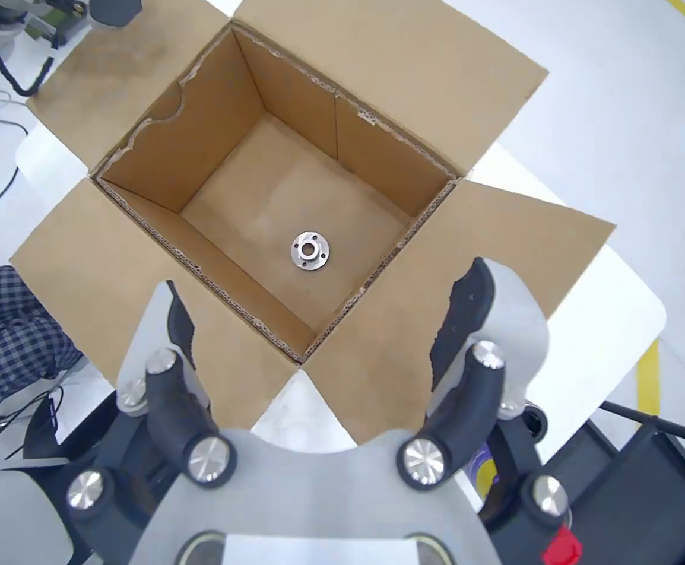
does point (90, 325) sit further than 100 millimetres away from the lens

yes

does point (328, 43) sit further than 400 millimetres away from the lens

no

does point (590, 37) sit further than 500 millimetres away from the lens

yes

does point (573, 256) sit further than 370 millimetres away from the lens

no

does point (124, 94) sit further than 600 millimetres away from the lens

no

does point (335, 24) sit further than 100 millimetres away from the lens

yes

